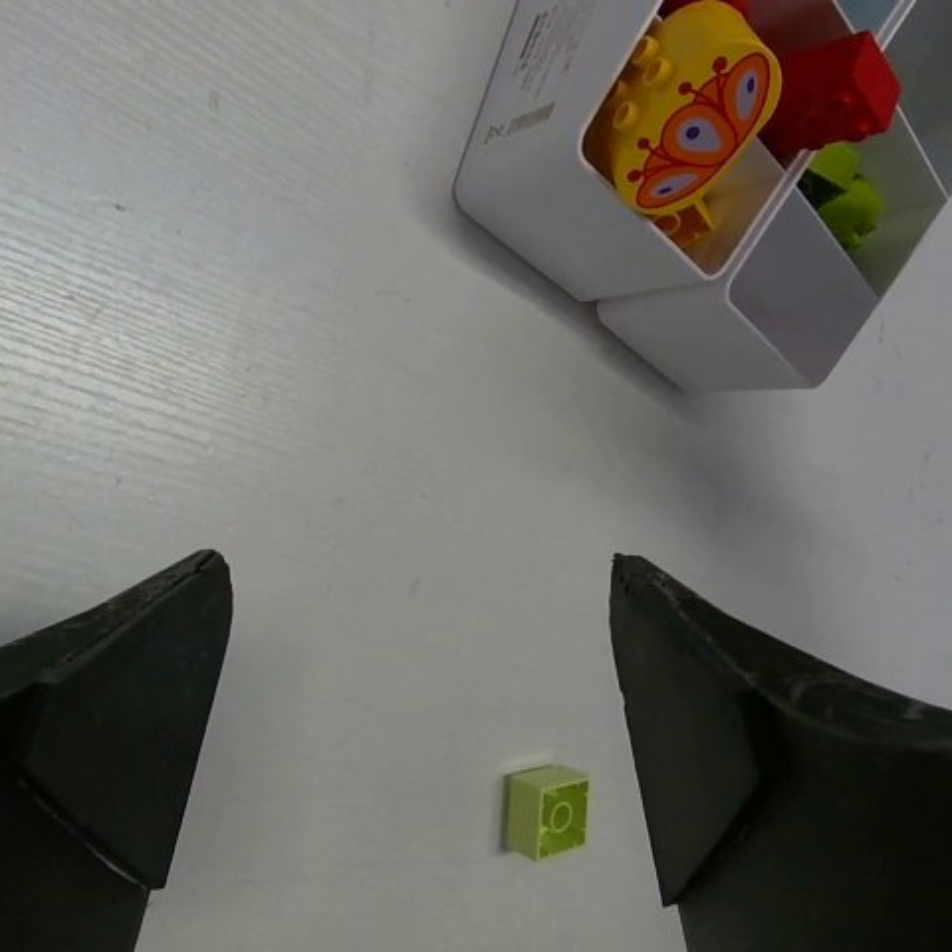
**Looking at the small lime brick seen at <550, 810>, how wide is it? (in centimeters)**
3.8 cm.

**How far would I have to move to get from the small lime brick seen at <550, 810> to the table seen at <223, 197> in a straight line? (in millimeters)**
277 mm.

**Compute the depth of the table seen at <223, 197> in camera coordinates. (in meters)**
0.263 m.

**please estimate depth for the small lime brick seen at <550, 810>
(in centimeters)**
33.6 cm.

